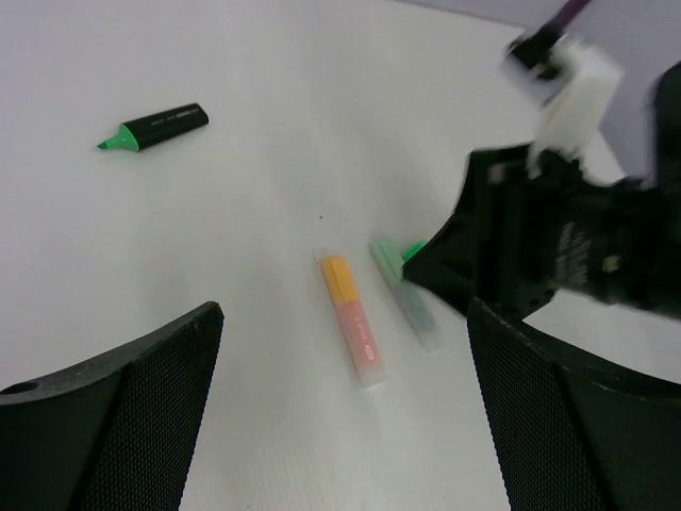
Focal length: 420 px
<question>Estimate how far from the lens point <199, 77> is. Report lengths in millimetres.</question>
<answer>420 millimetres</answer>
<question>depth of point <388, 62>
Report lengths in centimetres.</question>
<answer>55.8 centimetres</answer>
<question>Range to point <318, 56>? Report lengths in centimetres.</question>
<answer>50.6 centimetres</answer>
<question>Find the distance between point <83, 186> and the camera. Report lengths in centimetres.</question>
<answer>32.8 centimetres</answer>
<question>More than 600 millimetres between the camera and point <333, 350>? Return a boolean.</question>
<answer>False</answer>
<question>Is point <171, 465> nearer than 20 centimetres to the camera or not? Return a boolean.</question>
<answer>True</answer>
